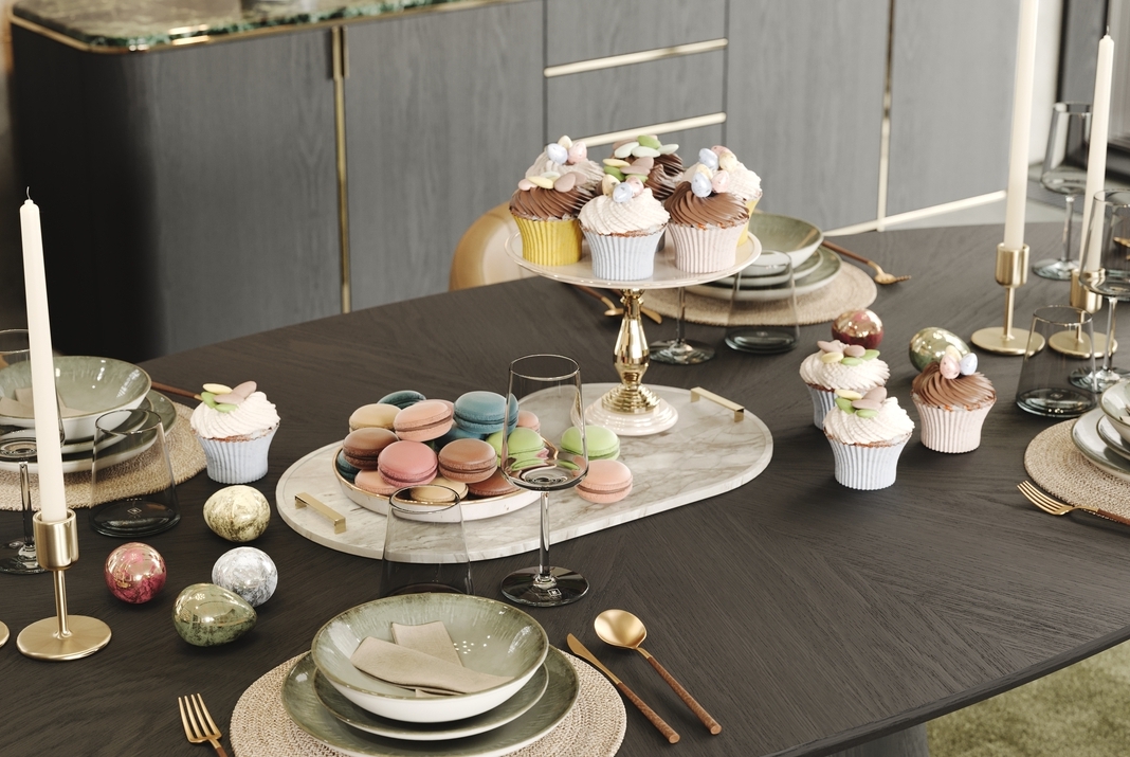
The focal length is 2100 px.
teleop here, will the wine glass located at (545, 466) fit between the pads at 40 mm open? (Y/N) N
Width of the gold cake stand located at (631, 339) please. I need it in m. I'd say 0.283 m.
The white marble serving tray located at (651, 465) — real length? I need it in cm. Roughly 51.8 cm at its longest.
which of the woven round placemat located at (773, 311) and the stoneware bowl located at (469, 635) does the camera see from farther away It's the woven round placemat.
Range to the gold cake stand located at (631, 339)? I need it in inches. 93.4 in from the camera.
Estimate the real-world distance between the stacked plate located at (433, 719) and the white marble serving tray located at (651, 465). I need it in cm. ~59.0 cm
